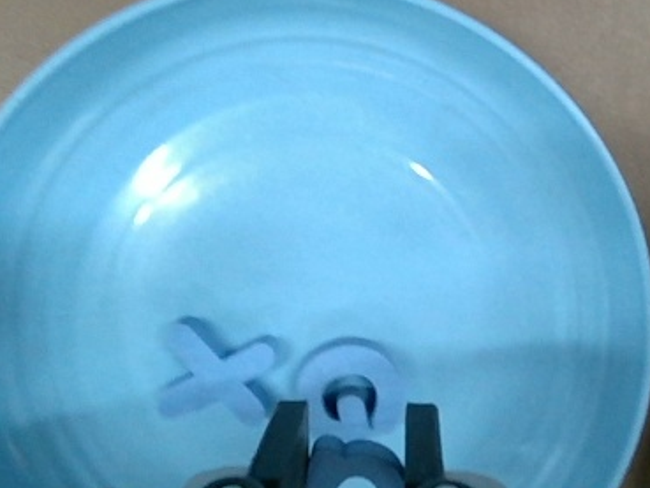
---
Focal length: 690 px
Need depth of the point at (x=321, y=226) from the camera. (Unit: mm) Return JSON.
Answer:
{"answer_mm": 204}
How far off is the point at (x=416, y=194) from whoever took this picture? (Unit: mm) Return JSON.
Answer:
{"answer_mm": 200}
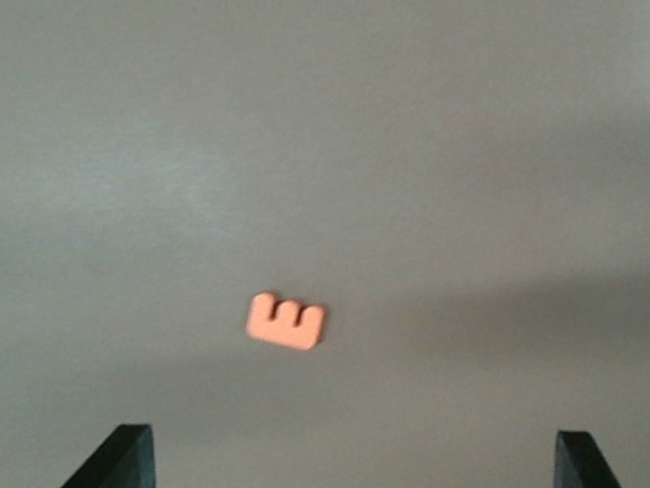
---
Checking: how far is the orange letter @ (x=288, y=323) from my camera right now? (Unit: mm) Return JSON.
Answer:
{"answer_mm": 314}
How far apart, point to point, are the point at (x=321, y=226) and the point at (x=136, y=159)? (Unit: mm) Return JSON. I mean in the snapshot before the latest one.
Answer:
{"answer_mm": 56}
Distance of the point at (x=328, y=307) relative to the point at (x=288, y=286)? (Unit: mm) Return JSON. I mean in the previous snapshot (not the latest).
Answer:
{"answer_mm": 14}
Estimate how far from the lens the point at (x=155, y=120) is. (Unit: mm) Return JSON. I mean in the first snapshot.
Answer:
{"answer_mm": 198}
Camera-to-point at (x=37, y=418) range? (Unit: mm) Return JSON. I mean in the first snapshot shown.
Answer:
{"answer_mm": 208}
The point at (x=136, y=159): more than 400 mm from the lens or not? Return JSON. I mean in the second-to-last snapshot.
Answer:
{"answer": false}
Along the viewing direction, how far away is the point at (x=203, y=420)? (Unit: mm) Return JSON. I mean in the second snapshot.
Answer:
{"answer_mm": 331}
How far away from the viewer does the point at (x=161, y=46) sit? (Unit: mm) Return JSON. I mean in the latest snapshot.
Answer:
{"answer_mm": 319}
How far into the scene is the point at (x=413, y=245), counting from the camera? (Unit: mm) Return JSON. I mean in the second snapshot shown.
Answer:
{"answer_mm": 309}
